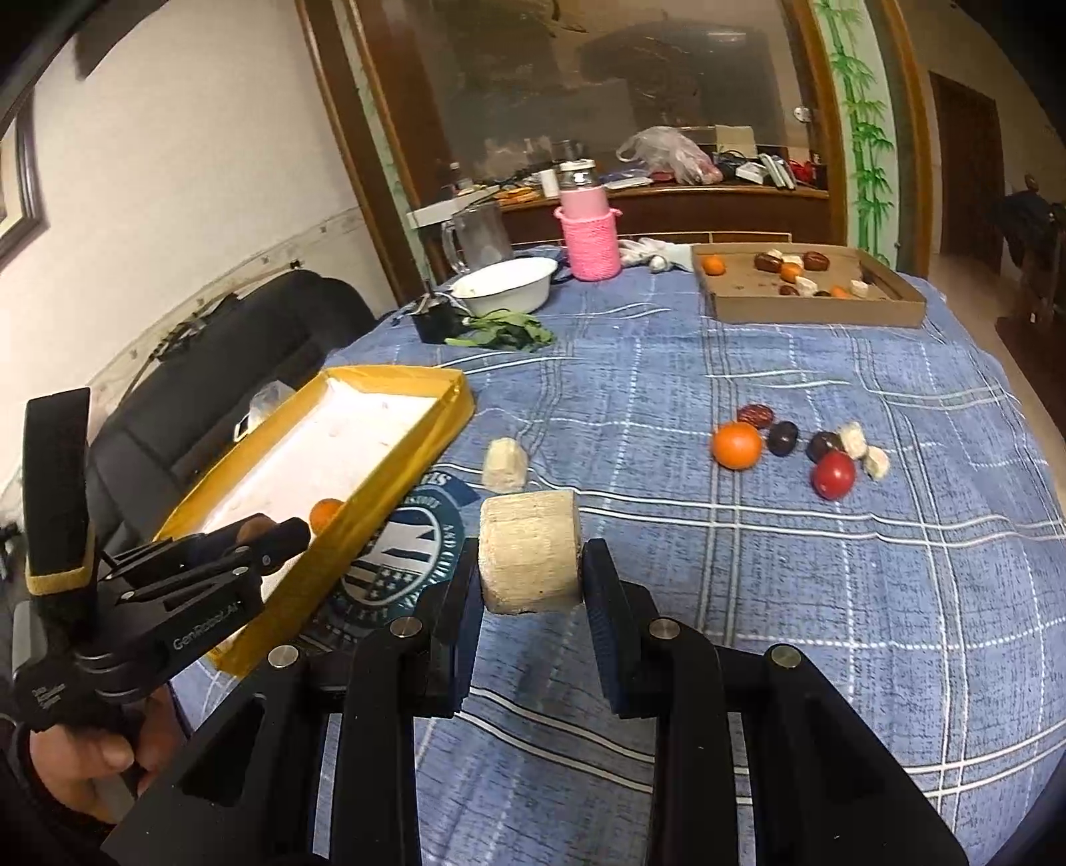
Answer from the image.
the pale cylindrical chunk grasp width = 2.7 cm
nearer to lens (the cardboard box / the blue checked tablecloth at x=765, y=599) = the blue checked tablecloth
